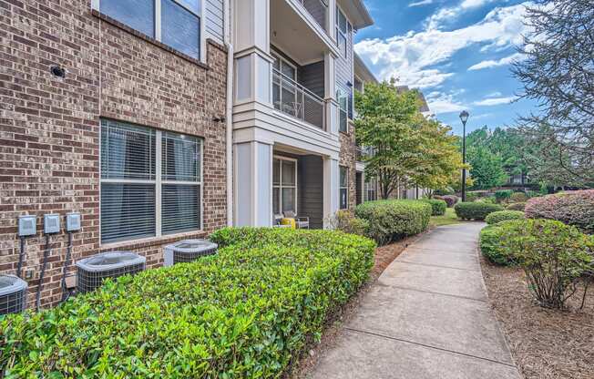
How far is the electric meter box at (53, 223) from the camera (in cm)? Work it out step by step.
Endpoints: (52, 213), (52, 234)
Physical size ~ 25.7 cm
Size in the image = 234 - 213 = 21 px
Focal length ~ 280 px
Depth = focal length * physical size / size in the image = 280 * 25.7 / 21 = 342.7 cm
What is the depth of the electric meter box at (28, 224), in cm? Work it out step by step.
Endpoints: (27, 215), (27, 236)
Physical size ~ 25.3 cm
Size in the image = 236 - 215 = 21 px
Depth = focal length * physical size / size in the image = 280 * 25.3 / 21 = 337.3 cm
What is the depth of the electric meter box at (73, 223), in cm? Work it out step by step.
Endpoints: (73, 212), (73, 231)
Physical size ~ 25.5 cm
Size in the image = 231 - 212 = 19 px
Depth = focal length * physical size / size in the image = 280 * 25.5 / 19 = 375.8 cm
